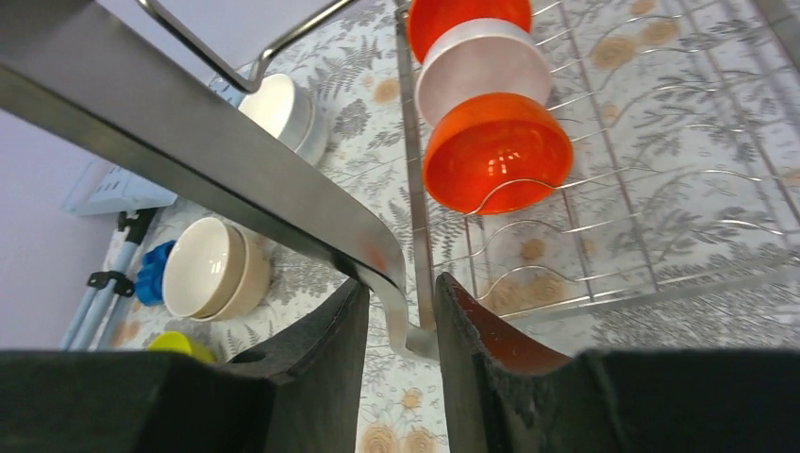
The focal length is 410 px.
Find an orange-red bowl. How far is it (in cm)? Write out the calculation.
Location: (498, 143)
Endpoints: (426, 153), (572, 153)
Span in the image = 572 - 426 = 146 px
Physical span ≈ 10.4 cm
Depth = focal length * physical span / span in the image = 410 * 10.4 / 146 = 29.2 cm
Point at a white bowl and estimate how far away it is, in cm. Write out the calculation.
Location: (484, 58)
Endpoints: (418, 80), (541, 55)
Span in the image = sqrt((541 - 418)^2 + (80 - 55)^2) = 126 px
Physical span ≈ 9.6 cm
Depth = focal length * physical span / span in the image = 410 * 9.6 / 126 = 31.2 cm
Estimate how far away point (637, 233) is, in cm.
32.5
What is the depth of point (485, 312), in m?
0.103
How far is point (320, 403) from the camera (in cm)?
6.5
